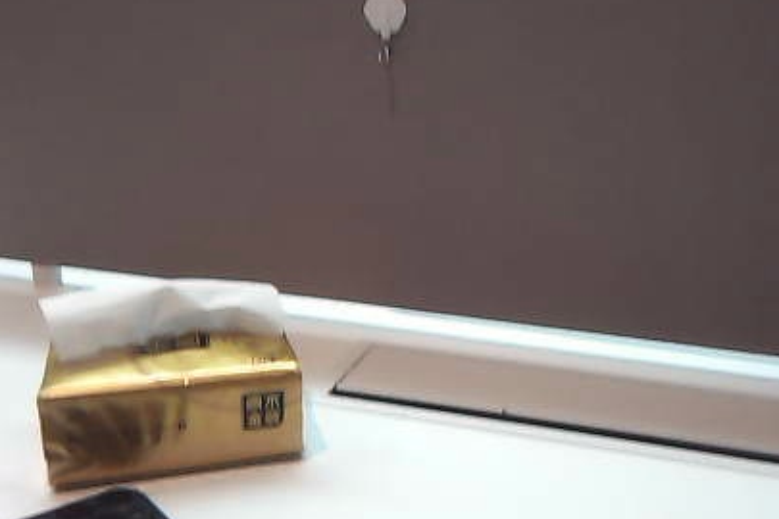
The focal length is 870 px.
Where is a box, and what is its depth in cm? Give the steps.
Pixel: (197, 400)
Endpoints: (162, 337), (180, 471)
Size in pixels = √((180 − 162)² + (471 − 337)²) = 135 px
Physical size ≈ 7.5 cm
Distance = focal length × physical size ÷ size in pixels = 870 × 7.5 ÷ 135 = 48.3 cm
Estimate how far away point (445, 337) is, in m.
0.713
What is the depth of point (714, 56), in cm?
58.6
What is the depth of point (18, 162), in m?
0.737
